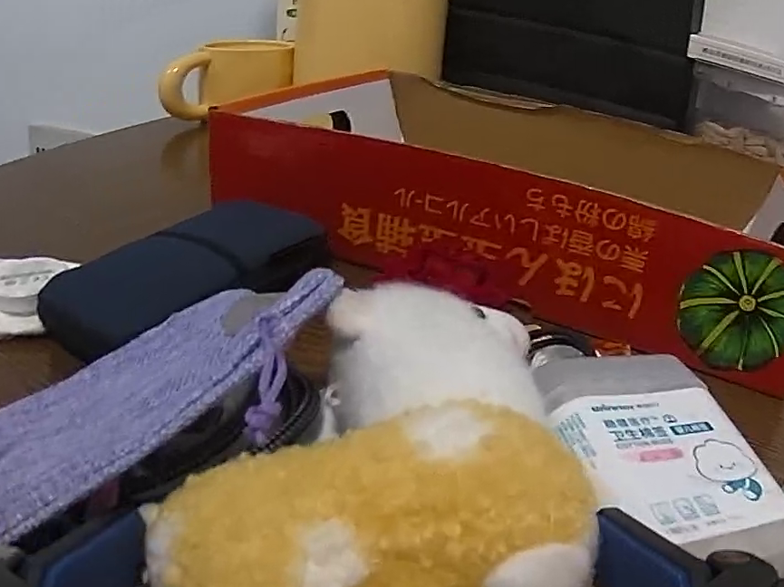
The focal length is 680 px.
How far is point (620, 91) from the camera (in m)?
0.567
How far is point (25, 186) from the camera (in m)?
0.443
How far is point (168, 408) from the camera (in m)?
0.162
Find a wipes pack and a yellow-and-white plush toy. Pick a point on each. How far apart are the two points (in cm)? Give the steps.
Wipes pack: at (667, 453), depth ≈ 16.4 cm
Yellow-and-white plush toy: at (377, 543), depth ≈ 11.1 cm
Gap across the image ≈ 7.7 cm
Depth gap = 16.4 - 11.1 = 5.3 cm
Straight-line distance = √(gap across the image² + depth gap²) = √(7.7² + 5.3²) = 9.3 cm
